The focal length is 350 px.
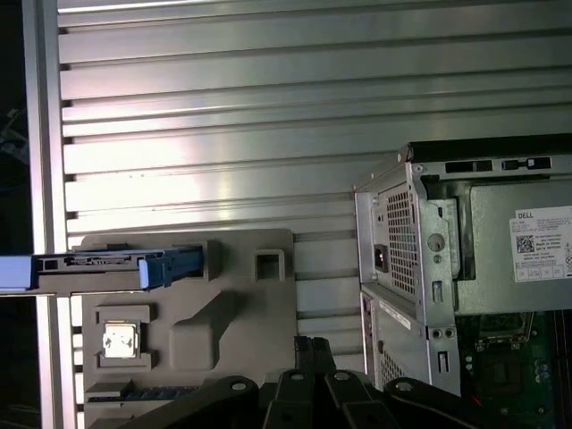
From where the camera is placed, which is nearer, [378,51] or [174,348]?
[174,348]

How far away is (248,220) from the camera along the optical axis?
1.206 ft

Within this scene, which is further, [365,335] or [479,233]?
[365,335]

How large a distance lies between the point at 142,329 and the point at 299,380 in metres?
0.295

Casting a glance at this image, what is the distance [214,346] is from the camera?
0.221 metres

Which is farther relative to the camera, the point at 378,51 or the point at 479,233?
the point at 378,51

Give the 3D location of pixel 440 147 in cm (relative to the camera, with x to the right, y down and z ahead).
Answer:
(8.7, -4.1, 19.8)

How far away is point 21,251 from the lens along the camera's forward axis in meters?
1.175

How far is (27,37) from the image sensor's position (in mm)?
373

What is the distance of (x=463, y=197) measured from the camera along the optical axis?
201 millimetres

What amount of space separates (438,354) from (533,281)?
7.5cm

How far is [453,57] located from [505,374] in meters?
0.328

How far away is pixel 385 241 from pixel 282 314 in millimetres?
128

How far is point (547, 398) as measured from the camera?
1.126 feet

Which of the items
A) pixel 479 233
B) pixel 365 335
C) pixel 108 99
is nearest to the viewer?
pixel 479 233

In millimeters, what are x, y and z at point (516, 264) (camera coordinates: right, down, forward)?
(136, 27, 207)

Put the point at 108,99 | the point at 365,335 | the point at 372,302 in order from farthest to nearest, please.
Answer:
the point at 108,99 > the point at 365,335 > the point at 372,302

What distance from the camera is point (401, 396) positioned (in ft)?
0.334

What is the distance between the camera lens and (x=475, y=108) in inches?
14.62

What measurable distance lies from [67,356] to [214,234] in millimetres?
199

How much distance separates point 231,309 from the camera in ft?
1.134

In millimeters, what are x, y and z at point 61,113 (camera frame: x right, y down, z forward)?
(-240, -113, 373)

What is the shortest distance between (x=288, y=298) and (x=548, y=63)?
371 mm
